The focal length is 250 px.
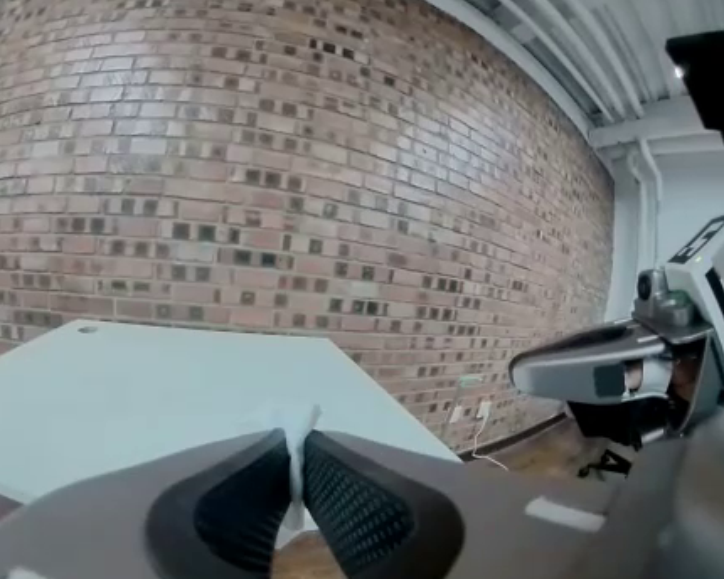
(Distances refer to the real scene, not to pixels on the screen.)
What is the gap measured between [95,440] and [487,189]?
1.434m

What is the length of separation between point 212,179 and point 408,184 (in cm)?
65.9

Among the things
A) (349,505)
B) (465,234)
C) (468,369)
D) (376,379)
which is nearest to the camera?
(349,505)

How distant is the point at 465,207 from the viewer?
1.056 meters

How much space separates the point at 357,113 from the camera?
79.3cm

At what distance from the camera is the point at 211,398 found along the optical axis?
328 millimetres

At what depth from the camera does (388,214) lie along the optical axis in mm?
885

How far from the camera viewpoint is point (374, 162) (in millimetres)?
840

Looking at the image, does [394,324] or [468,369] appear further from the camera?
[468,369]

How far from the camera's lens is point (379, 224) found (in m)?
0.874

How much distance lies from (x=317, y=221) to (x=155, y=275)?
51.5 centimetres

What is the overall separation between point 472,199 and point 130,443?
4.203ft

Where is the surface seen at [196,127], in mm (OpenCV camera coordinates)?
(-448, -492, 564)

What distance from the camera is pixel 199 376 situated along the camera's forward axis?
0.381 metres

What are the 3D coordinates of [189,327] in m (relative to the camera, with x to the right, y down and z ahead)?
(-0.500, 0.110, 0.621)

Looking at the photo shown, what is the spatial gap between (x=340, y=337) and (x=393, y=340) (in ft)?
0.709

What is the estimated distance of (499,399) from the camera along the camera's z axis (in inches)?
54.57

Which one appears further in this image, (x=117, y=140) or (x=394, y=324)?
(x=394, y=324)

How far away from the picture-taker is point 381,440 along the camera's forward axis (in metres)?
0.333

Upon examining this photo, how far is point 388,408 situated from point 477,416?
1170 millimetres

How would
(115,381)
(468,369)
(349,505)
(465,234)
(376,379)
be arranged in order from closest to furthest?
(349,505) → (115,381) → (376,379) → (465,234) → (468,369)

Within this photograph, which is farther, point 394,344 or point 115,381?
point 394,344

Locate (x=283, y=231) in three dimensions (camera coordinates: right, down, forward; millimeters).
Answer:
(-228, -178, 726)
